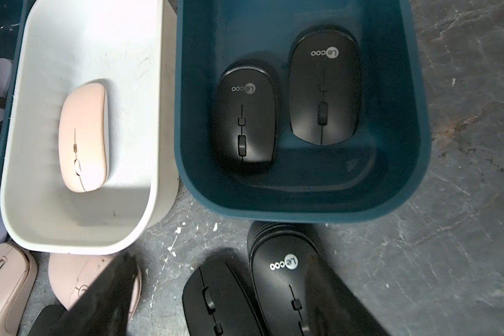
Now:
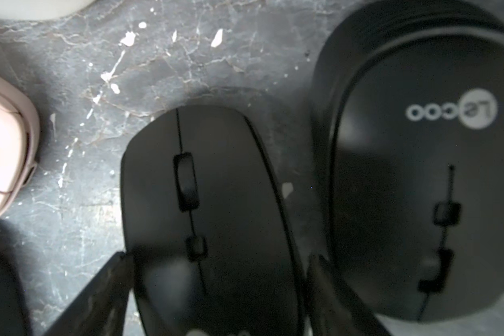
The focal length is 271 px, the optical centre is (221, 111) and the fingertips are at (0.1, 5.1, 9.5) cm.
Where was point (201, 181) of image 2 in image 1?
[214, 298]
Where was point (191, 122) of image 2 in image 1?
[206, 270]
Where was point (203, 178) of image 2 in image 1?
[215, 296]
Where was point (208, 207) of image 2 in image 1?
[219, 309]
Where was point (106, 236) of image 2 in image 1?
[173, 333]
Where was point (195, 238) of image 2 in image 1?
[217, 325]
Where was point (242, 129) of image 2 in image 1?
[227, 271]
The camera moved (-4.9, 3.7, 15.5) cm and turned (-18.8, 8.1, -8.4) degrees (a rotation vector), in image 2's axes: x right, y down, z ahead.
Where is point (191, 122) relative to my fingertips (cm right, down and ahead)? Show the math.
Match in image 1: (206, 270)
Lens distortion: small, but non-square pixels can throw off triangulation
Depth by eye ≈ 9.6 cm
Right of the camera = (x - centre x) * depth / focal length = (191 - 221) * 9.6 / 271 = -1.1 cm
Down from the camera = (y - centre y) * depth / focal length = (122 - 111) * 9.6 / 271 = 0.4 cm
From the fingertips = (right, down, depth) - fingertips = (-1.1, 0.4, 9.6) - (0.1, 5.1, 9.5) = (-1.2, -4.7, 0.1) cm
Between the fingers? no
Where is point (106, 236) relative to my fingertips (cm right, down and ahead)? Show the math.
Match in image 1: (173, 333)
Lens distortion: small, but non-square pixels can throw off triangulation
Depth by eye ≈ 11.9 cm
Right of the camera ≈ -5.0 cm
Down from the camera ≈ 5.1 cm
From the fingertips = (right, down, depth) - fingertips = (-5.0, 5.1, 11.9) - (0.1, 5.1, 9.5) = (-5.1, 0.0, 2.4) cm
Between the fingers? no
